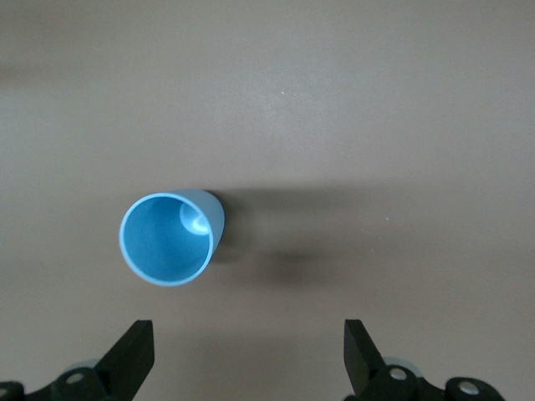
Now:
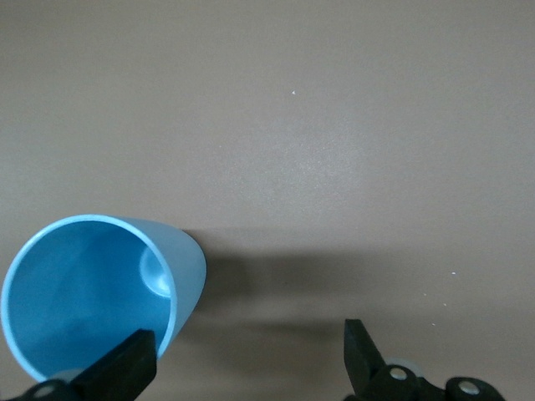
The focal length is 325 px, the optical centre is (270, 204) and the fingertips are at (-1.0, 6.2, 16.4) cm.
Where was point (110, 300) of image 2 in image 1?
[166, 241]
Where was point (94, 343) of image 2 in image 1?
[173, 265]
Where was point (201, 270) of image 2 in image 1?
[222, 217]
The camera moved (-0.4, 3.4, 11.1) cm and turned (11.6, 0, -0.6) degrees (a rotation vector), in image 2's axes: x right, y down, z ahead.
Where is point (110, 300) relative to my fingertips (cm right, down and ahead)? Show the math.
Same point in image 1: (166, 241)
Lens distortion: small
With the camera's turn undone = (166, 241) rotated by (-11.6, 0, 0.6) degrees = (161, 309)
Shift in x = 161 − 110 = 51 px
Pixels from centre = 161 − 270 = -109 px
Depth = (focal length × move right − pixels from centre × move ahead) ÷ shift = (325 × (-0.4) − (-109) × 11.1) ÷ 51 = (-130 − (-1209.9)) ÷ 51 = 1079.9 ÷ 51 = 21.2 cm
Right of the camera = (x − centre x) × depth ÷ focal length = (110 − 270) × 21.2 ÷ 325 = -10.4 cm
Down from the camera = (y − centre y) × depth ÷ focal length = (300 − 204) × 21.2 ÷ 325 = 6.3 cm
Offset = (right, down, depth) − fingertips = (-10.4, 6.3, 21.2) − (-1.0, 6.2, 16.4) = (-9.4, 0.1, 4.8) cm
Between the fingers? no
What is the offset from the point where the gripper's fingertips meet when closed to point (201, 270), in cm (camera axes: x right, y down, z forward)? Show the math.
Same point in image 1: (222, 217)
Lens distortion: small, but the point shifts too little to triangulate reliably
Depth by eye ≈ 21.4 cm
Right of the camera = (x − centre x) × depth ÷ focal length = (201 − 270) × 21.4 ÷ 325 = -4.5 cm
Down from the camera = (y − centre y) × depth ÷ focal length = (270 − 204) × 21.4 ÷ 325 = 4.3 cm
Offset = (right, down, depth) − fingertips = (-4.5, 4.3, 21.4) − (-1.0, 6.2, 16.4) = (-3.5, -1.9, 5.0) cm
Between the fingers? no
